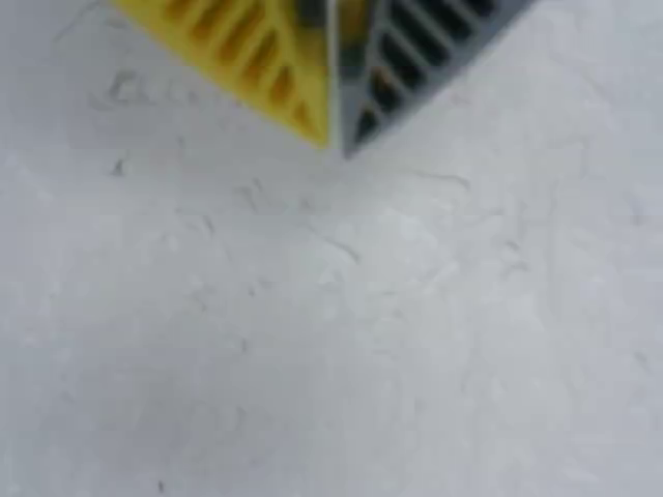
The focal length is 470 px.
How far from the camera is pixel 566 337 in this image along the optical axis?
12.8 cm

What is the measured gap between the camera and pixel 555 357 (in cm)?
12.8

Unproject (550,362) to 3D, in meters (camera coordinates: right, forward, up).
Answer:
(0.060, 0.128, -0.031)

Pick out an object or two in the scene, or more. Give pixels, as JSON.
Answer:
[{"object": "white sheet", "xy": [332, 330]}]

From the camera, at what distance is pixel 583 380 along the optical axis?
0.128 meters

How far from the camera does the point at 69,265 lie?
4.81 inches

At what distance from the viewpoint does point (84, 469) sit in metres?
0.121

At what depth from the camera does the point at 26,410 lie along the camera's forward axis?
0.399ft

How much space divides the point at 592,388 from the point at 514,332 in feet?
0.085

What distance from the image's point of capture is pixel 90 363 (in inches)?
4.83

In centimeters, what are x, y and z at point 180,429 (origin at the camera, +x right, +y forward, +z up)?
(-3.9, 12.3, -4.7)

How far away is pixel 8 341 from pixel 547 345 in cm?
14.3

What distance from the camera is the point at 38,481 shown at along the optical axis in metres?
0.121
